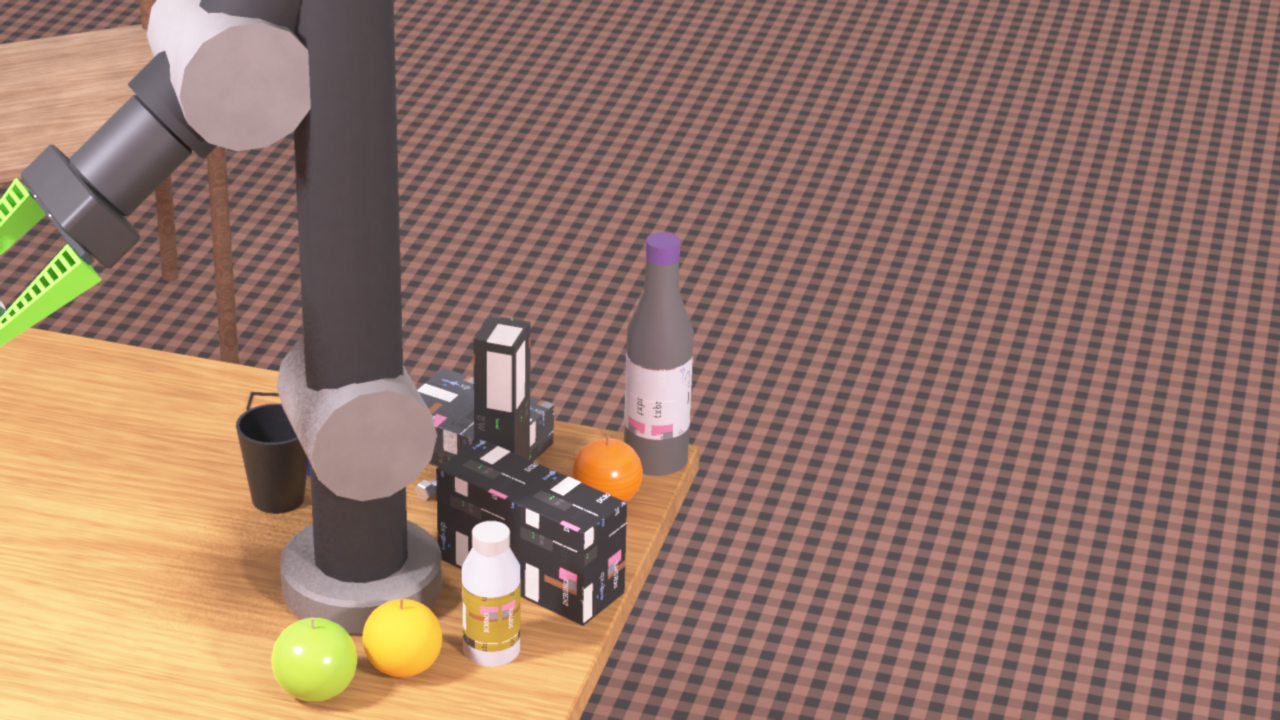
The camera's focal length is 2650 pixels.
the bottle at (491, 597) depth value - 2.16 m.
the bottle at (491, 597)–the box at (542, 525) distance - 0.09 m.
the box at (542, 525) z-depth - 2.22 m.
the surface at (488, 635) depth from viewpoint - 2.18 m.
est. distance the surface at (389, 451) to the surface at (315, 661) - 0.18 m.
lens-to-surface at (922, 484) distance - 4.00 m.
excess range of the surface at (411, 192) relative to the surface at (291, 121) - 2.74 m.
